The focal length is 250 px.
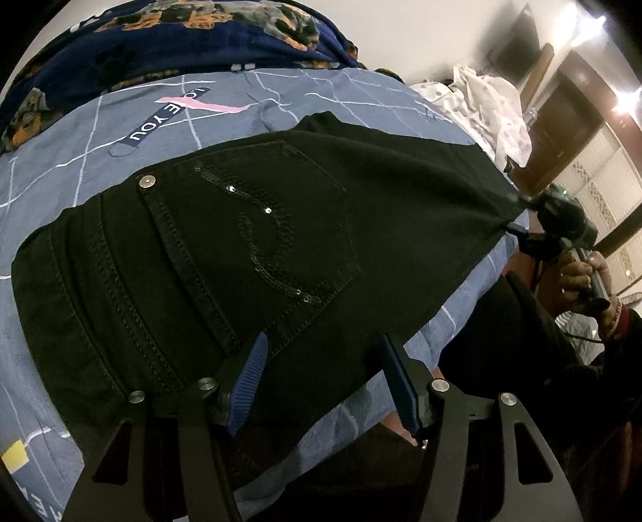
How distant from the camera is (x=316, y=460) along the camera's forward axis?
0.111 m

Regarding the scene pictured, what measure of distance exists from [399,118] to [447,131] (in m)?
0.189

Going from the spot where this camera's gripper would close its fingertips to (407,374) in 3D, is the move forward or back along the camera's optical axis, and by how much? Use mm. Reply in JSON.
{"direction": "back", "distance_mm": 52}

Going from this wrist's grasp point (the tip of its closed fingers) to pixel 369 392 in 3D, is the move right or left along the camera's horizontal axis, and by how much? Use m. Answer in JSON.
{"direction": "right", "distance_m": 0.029}

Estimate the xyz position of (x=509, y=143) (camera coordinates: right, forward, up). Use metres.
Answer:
(0.810, 0.730, 0.557)

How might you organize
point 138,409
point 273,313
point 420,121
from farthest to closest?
point 420,121, point 273,313, point 138,409

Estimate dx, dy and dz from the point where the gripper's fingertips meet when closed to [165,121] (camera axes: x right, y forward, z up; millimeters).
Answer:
(-178, 67, 204)

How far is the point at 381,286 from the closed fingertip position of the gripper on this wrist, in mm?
48

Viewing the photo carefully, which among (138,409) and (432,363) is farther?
(432,363)

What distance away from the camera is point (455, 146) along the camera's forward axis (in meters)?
0.412

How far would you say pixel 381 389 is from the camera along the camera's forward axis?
0.139m

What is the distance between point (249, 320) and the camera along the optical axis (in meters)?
0.113

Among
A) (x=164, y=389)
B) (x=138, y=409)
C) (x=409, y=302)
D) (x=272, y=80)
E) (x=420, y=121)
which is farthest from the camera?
(x=420, y=121)

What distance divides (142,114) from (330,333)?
1.050ft

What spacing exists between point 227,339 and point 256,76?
40.8 centimetres

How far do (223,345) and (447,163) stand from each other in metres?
0.406

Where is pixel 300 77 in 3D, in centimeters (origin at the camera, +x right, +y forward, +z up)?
(-4.1, 34.6, 35.3)

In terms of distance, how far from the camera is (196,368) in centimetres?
9.3

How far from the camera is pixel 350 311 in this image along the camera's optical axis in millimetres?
137

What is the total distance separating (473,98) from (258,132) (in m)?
1.161

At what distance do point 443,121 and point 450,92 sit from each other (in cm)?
51.7

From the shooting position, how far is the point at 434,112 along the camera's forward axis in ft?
1.742

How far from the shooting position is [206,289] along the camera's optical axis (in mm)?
107

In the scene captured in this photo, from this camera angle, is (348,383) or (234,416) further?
(348,383)

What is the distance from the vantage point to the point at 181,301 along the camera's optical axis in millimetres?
101

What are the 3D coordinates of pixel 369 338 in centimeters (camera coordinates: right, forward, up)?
(2.7, 13.6, -3.8)

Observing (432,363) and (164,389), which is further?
(432,363)
